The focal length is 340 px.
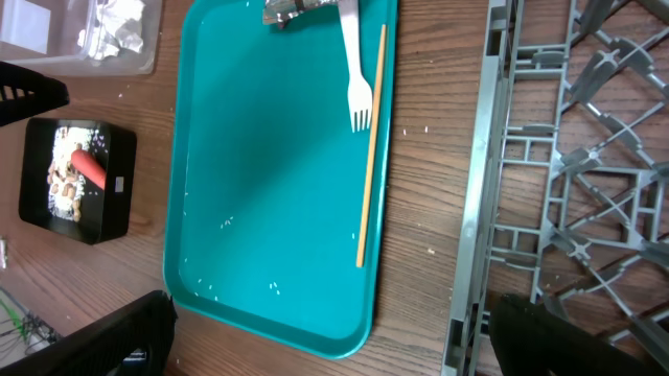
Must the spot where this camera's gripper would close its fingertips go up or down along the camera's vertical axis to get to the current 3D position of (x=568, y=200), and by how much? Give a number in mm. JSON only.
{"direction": "up", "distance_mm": 25}

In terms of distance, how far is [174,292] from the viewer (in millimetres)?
446

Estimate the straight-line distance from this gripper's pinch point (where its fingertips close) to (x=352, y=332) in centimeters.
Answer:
27.0

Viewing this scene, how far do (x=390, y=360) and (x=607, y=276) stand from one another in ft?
0.637

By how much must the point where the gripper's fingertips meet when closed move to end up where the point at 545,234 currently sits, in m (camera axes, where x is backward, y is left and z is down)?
(-0.158, -0.161, 0.001)

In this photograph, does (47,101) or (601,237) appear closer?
(47,101)

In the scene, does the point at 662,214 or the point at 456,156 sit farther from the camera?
the point at 456,156

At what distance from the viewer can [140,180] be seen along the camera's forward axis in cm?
51.5

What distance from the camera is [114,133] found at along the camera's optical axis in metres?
0.490

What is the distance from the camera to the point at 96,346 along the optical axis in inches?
2.58

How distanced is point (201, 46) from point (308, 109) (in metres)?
0.203

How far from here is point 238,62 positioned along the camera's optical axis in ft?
1.395

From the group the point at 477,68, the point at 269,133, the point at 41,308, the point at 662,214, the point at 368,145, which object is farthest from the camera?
the point at 41,308

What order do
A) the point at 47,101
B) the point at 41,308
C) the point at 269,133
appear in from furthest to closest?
the point at 41,308 > the point at 269,133 > the point at 47,101

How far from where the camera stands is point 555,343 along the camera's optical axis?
0.069 metres

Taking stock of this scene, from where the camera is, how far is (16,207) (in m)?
0.713

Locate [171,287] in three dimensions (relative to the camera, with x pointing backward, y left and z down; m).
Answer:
(-0.449, 0.212, 0.135)

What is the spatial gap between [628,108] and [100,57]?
590mm

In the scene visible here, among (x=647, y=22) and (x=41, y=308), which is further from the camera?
(x=41, y=308)

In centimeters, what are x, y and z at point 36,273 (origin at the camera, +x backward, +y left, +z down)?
(-65.9, 58.0, 17.0)

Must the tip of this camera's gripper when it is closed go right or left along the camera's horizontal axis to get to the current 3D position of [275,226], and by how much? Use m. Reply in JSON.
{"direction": "left", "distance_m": 0.064}

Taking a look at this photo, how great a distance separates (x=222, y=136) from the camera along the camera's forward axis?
43.4 cm

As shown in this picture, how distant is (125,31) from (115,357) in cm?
55.2

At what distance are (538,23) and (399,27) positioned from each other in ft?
0.392

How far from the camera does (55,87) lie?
0.664 feet

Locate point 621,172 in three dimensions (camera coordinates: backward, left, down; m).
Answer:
(-0.235, -0.203, -0.010)

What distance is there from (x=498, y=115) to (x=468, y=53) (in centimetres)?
10.7
